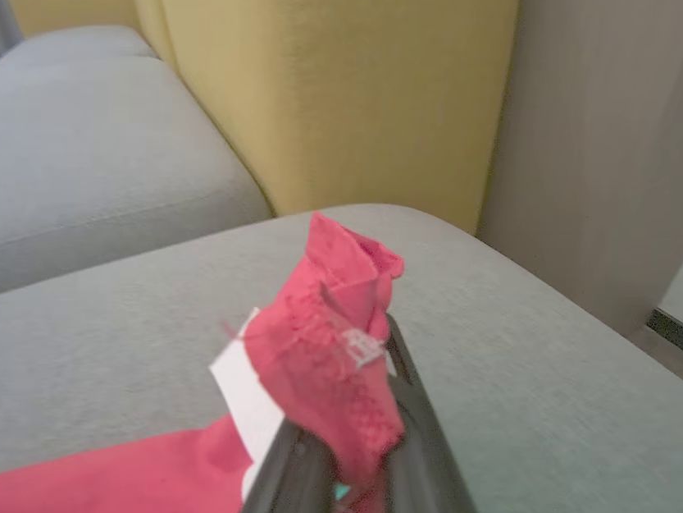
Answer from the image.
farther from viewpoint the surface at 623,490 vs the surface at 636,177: The surface at 636,177
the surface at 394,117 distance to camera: 48.0cm
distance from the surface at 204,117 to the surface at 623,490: 76.8cm
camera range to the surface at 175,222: 49.8cm
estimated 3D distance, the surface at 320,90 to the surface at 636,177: 35.7cm
